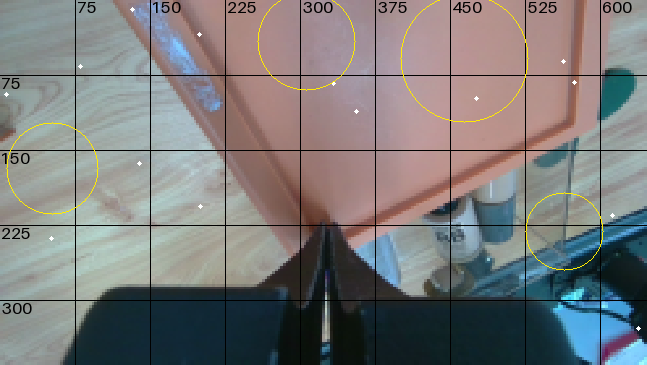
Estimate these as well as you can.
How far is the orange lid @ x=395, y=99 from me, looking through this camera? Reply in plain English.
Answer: Its depth is about 0.133 meters.
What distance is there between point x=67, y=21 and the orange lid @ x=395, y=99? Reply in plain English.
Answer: Around 0.214 meters, point to point.
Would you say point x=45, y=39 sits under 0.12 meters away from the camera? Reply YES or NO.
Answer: NO
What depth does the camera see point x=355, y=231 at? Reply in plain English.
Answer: Estimated at 0.155 meters.
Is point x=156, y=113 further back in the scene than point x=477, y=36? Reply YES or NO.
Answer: YES
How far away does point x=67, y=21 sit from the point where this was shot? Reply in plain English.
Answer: 0.203 meters or so.
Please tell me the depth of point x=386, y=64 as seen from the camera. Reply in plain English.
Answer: 0.126 meters, roughly.
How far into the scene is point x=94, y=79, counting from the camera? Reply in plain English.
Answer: Its depth is about 0.222 meters.
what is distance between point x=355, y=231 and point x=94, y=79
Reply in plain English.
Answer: ~0.208 meters
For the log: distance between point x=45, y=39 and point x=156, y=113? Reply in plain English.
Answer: 0.073 meters
